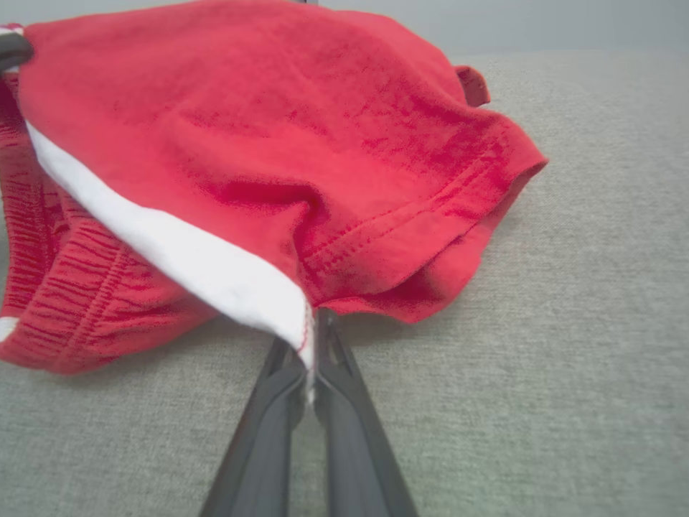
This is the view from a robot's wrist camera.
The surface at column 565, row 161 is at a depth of 18.0 cm.
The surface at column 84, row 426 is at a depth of 10.2 cm.
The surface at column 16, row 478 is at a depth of 9.3 cm.
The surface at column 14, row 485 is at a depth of 9.2 cm.
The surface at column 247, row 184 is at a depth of 11.1 cm.
